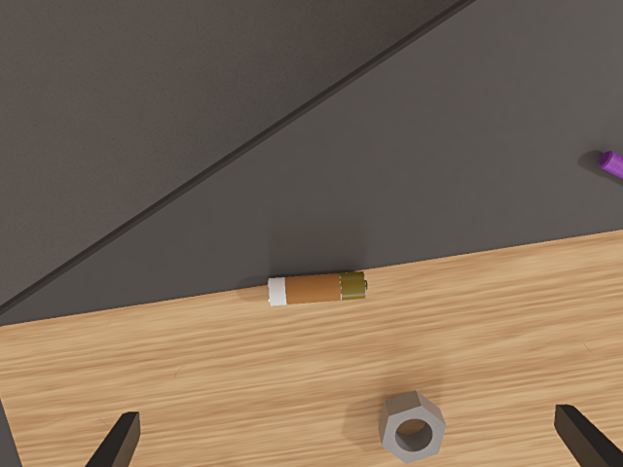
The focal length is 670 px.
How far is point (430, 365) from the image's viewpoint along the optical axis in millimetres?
373

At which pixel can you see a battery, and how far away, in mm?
[317,288], 344 mm

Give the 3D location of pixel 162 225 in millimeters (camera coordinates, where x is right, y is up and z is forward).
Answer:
(-77, 4, 347)

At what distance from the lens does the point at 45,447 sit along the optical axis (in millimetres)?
381

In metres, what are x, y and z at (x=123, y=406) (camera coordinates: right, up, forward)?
(-0.105, -0.097, 0.375)

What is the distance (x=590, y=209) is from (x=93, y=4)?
87.7cm

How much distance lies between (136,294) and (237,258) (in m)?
0.057

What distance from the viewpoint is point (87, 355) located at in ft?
1.201

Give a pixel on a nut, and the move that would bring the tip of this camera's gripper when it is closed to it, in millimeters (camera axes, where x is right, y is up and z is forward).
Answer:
[415,441], offset (51, -80, 244)

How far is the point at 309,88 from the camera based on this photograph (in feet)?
3.453

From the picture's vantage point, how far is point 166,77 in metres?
1.042

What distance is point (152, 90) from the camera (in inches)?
41.25

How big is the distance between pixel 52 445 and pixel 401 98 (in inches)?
10.72

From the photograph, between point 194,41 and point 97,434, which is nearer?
point 97,434

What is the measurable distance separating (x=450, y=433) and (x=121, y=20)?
0.852m

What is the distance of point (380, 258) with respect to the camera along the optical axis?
355 mm

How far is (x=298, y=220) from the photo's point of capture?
34.8 cm

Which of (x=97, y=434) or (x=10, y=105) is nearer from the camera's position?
(x=97, y=434)
